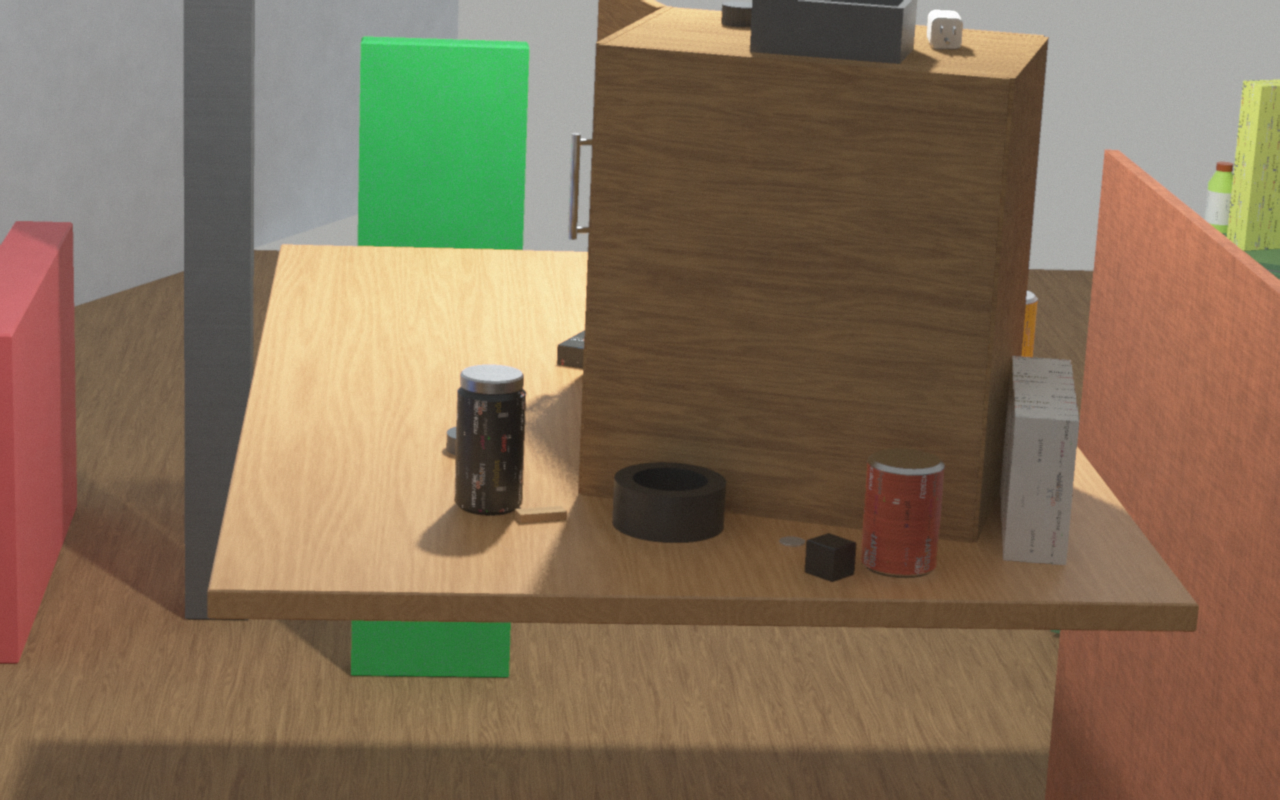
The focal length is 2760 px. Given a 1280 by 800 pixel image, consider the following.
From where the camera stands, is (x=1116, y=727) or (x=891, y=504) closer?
(x=891, y=504)

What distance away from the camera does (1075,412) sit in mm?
2694

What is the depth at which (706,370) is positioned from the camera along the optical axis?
9.136 feet

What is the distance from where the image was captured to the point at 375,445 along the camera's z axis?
298.8cm

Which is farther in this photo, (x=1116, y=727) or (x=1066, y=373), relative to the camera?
(x=1116, y=727)

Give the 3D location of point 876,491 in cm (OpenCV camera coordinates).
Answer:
(22.6, 8.7, 263.9)

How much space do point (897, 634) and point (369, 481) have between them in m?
2.195

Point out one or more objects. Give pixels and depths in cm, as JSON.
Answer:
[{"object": "plug", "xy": [945, 30], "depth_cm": 278.1}]

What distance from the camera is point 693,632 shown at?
4.873m

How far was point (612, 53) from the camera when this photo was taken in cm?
272.3

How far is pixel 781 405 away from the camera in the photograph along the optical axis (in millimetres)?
2774

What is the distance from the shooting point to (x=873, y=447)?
9.060 ft

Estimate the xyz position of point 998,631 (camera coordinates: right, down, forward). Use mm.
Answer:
(642, 415, 4944)

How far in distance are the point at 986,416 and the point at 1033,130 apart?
1.071 ft

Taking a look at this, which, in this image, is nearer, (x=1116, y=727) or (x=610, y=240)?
(x=610, y=240)

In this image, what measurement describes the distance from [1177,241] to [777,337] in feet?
3.221

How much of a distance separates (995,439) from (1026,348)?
49.9cm

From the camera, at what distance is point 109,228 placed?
692.2 centimetres
